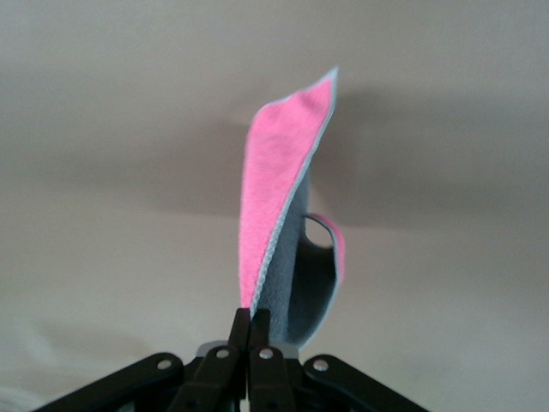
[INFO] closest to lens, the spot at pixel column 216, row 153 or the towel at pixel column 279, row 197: The towel at pixel column 279, row 197.
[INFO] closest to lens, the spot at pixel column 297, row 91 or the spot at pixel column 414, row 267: The spot at pixel column 297, row 91.
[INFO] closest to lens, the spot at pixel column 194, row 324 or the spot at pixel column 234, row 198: The spot at pixel column 234, row 198.
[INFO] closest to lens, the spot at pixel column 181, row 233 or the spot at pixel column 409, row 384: The spot at pixel column 181, row 233.
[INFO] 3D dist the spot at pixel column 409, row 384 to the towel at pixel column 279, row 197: 0.603 m.
